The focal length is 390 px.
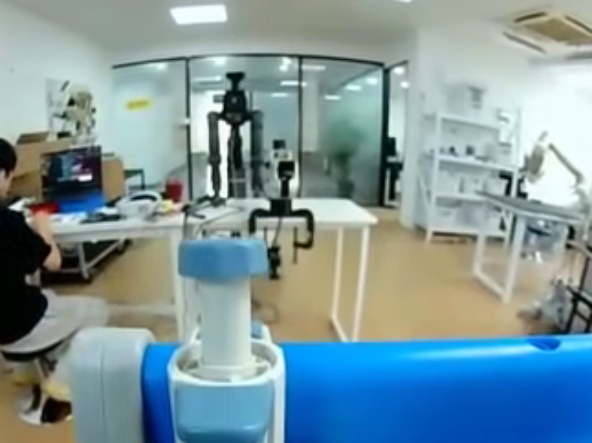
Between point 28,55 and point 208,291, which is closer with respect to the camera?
point 208,291

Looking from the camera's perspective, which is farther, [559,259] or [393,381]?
[559,259]

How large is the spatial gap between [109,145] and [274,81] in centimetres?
248.2

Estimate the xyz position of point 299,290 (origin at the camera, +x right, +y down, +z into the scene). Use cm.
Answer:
(2.8, 48.4, 272.4)

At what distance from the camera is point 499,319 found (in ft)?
7.842

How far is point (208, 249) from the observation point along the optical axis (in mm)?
73

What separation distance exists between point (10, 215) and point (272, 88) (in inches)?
187.19

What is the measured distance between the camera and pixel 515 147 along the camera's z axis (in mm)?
4254

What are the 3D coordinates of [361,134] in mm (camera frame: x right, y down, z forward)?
(976, -1315, 5647)

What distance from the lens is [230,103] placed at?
280.1 cm

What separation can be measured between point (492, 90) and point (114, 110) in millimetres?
5050

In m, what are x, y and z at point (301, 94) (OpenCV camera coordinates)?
(0.111, -1.862, 5.454)

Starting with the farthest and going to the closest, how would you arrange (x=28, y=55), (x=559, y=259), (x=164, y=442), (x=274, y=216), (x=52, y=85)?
1. (x=559, y=259)
2. (x=52, y=85)
3. (x=28, y=55)
4. (x=274, y=216)
5. (x=164, y=442)

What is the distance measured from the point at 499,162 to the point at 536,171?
2053 mm

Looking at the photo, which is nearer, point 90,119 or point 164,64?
point 90,119

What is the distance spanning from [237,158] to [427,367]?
2.895m

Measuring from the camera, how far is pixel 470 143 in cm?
426.4

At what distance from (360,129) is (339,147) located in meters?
0.418

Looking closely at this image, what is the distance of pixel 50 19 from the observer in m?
3.149

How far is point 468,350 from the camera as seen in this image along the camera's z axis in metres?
0.110

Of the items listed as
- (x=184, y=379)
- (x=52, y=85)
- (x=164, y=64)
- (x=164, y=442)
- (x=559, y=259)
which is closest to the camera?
(x=184, y=379)

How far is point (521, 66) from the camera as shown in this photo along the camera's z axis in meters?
4.141

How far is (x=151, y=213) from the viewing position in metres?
1.570
